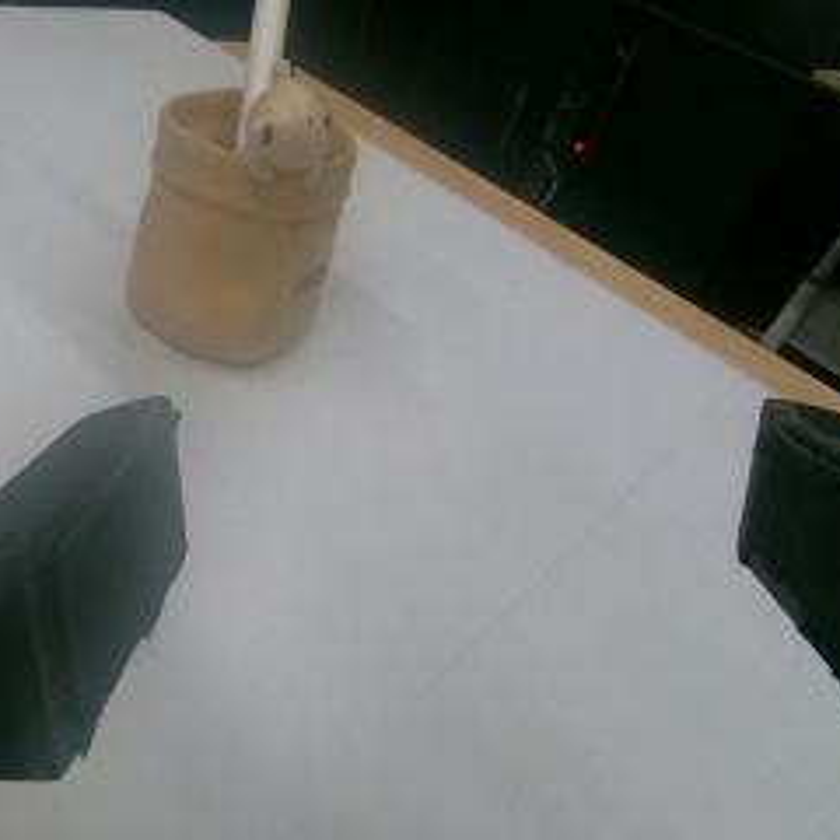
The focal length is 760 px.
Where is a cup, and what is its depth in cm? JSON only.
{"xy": [232, 246], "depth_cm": 25.6}
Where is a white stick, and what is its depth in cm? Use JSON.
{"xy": [264, 43], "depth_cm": 24.9}
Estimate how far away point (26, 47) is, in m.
0.462
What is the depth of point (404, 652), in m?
0.212
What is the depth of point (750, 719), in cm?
23.0
